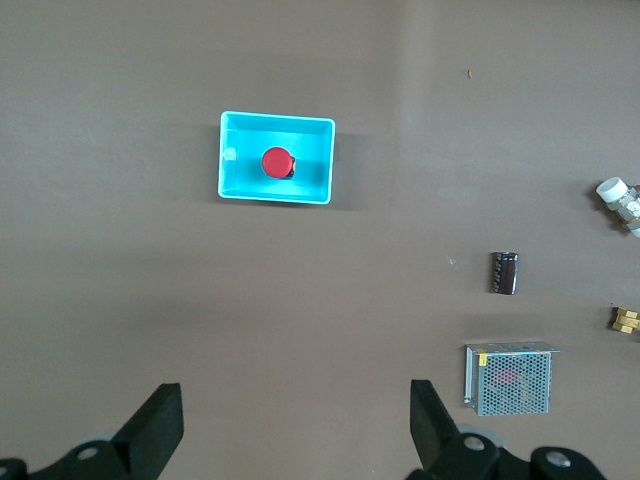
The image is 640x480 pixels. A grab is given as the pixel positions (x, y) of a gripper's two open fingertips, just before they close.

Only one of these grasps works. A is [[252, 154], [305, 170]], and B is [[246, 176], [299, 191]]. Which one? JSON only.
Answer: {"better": "A", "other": "slips"}

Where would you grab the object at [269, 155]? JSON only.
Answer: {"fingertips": [[262, 180], [296, 149]]}

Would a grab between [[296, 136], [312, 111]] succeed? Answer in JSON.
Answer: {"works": true}

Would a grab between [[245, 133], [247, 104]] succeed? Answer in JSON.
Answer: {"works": true}

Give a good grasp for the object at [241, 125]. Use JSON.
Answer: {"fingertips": [[256, 106], [269, 135]]}

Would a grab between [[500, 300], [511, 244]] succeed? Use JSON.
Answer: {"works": true}

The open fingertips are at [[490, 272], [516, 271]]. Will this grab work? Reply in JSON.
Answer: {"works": true}

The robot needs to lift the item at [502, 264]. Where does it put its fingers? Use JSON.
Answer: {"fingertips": [[480, 271], [525, 270]]}

